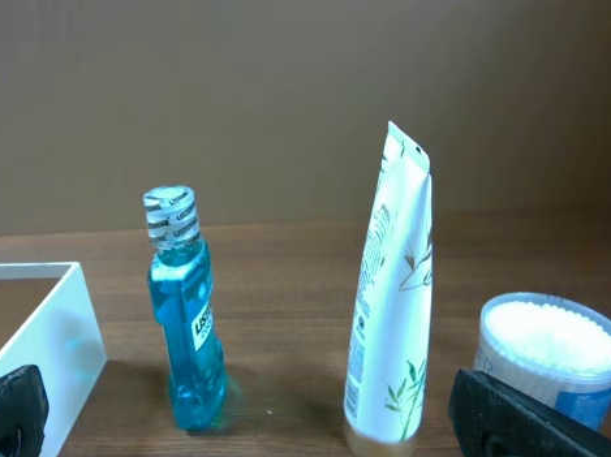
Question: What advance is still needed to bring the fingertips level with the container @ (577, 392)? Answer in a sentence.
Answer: The container @ (577, 392) is 103 mm ahead.

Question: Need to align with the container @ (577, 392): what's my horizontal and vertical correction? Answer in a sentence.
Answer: You'd go 175 mm to the right and 105 mm down.

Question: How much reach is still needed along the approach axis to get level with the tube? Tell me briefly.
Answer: Looks like 107 mm.

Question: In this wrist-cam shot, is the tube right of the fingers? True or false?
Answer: True.

